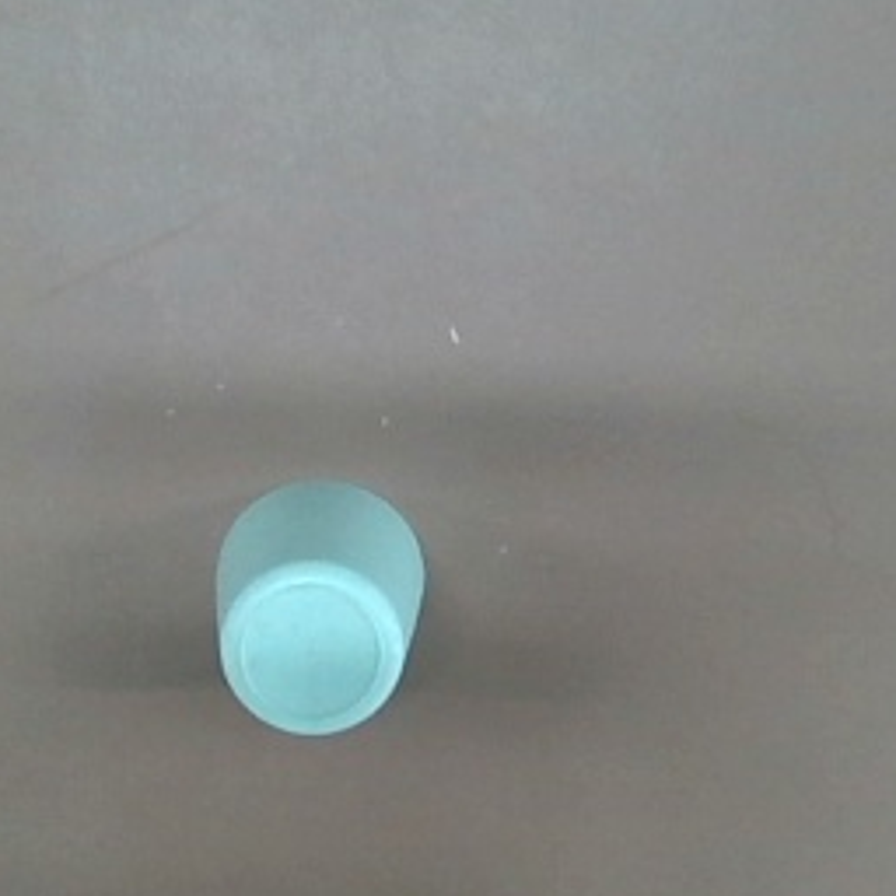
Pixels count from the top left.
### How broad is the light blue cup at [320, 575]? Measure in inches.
From the image, the width of the light blue cup at [320, 575] is estimated at 2.6 inches.

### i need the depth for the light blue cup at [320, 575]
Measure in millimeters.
From where the picture was taken, the light blue cup at [320, 575] is about 414 millimeters away.

